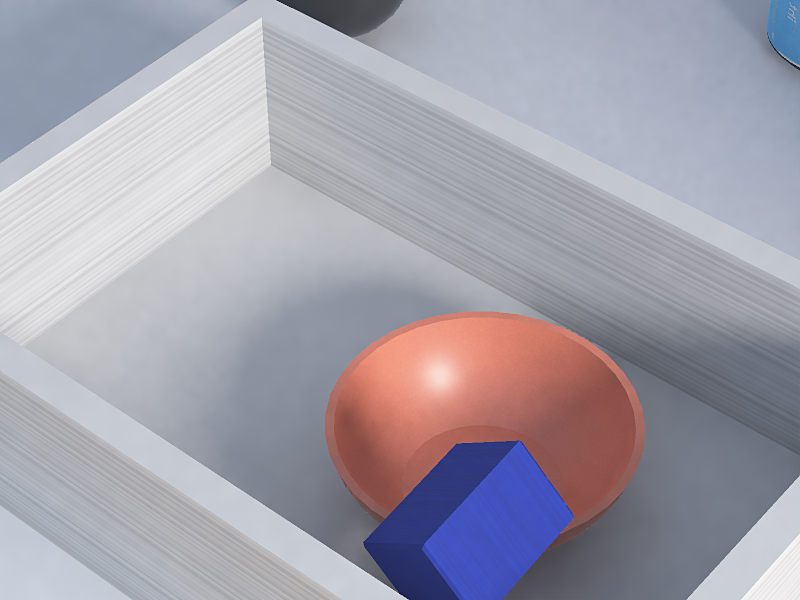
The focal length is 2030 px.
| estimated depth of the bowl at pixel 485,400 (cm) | 70.2 |
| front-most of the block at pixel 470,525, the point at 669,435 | block at pixel 470,525 |
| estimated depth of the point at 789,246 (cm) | 77.7 |
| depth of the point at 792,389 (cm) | 67.9 |
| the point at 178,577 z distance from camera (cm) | 62.3 |
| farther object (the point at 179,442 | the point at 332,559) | point at 179,442 |
